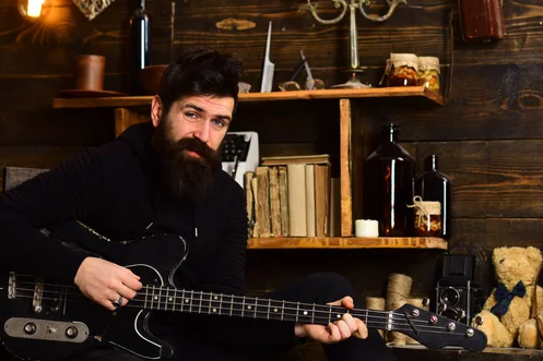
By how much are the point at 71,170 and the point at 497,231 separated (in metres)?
1.41

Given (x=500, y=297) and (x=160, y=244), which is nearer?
(x=160, y=244)

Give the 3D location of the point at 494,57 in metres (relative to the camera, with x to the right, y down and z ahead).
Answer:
(0.71, -0.39, 3.16)

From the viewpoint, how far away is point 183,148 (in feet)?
8.00

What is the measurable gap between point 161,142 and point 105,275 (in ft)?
1.34

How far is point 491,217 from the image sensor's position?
3140 millimetres

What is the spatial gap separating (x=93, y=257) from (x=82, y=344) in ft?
0.67

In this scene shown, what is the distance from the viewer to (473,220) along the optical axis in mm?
3154

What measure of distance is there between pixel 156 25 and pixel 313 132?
674 mm

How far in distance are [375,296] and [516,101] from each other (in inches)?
30.2

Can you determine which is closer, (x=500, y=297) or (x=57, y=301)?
(x=57, y=301)

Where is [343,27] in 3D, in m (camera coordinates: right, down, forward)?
(0.24, -0.50, 3.28)

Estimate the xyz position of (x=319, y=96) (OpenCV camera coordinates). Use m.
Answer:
(0.15, -0.26, 3.02)

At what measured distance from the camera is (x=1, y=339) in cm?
230

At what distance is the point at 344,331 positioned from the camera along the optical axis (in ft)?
7.09

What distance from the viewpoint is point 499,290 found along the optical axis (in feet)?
9.84

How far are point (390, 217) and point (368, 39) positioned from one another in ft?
2.02

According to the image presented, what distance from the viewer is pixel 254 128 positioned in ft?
11.0

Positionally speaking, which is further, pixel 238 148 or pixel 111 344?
pixel 238 148

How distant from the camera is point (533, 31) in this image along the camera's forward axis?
313 cm

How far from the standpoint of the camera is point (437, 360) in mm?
2746
